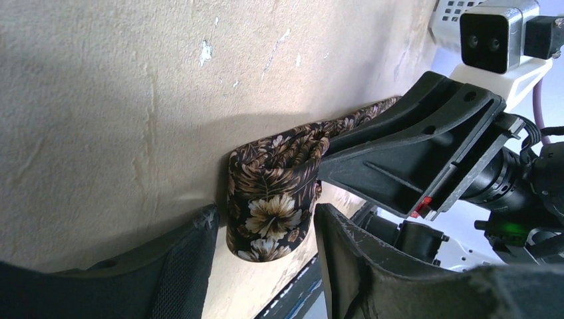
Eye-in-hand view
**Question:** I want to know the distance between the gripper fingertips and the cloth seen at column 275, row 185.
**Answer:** 2.2 cm

